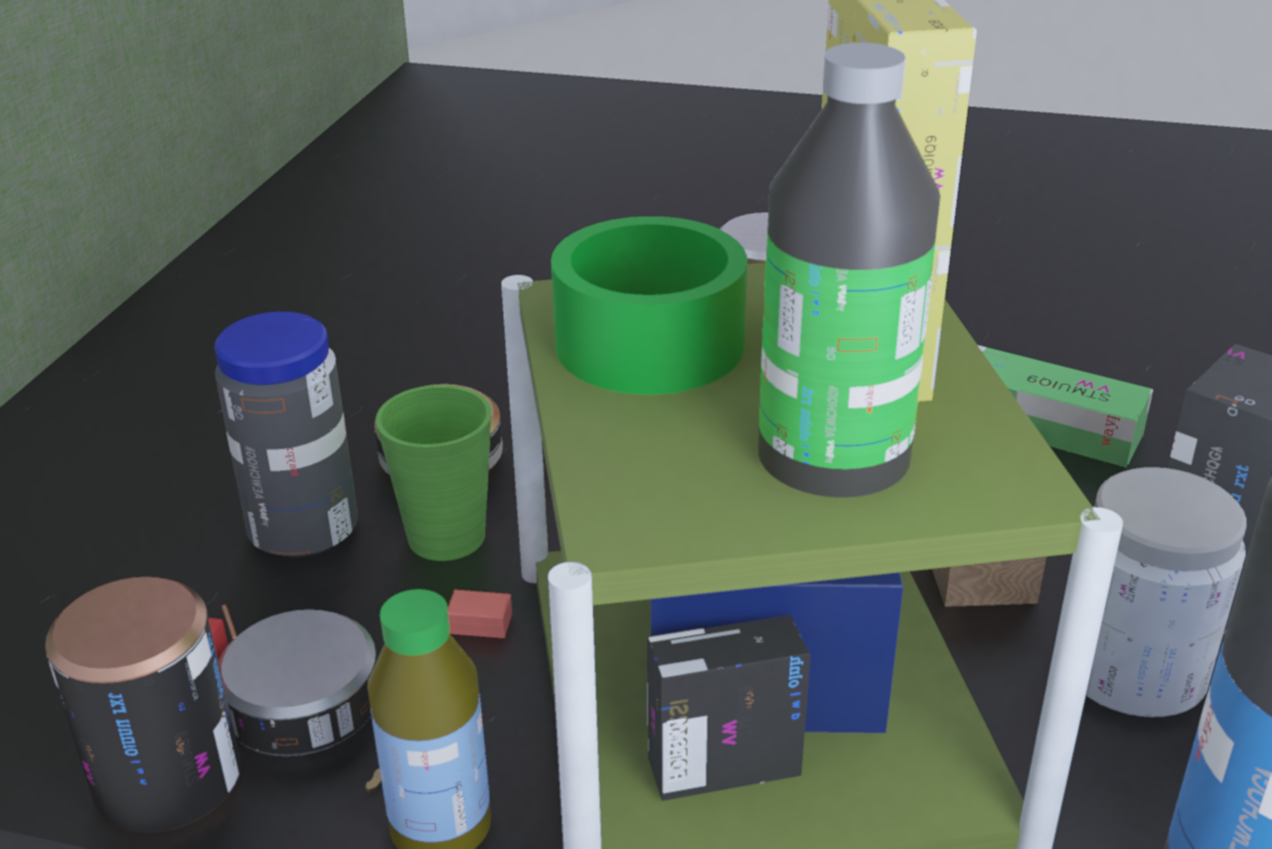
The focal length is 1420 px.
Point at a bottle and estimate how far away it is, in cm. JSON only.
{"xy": [848, 286], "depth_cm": 54.7}
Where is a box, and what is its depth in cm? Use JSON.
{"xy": [726, 706], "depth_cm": 67.8}
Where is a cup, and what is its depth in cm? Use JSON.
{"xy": [439, 471], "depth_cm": 84.5}
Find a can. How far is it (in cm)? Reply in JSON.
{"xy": [145, 703], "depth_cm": 66.3}
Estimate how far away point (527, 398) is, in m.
0.800
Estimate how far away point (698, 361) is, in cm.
66.8
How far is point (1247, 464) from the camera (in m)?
0.764
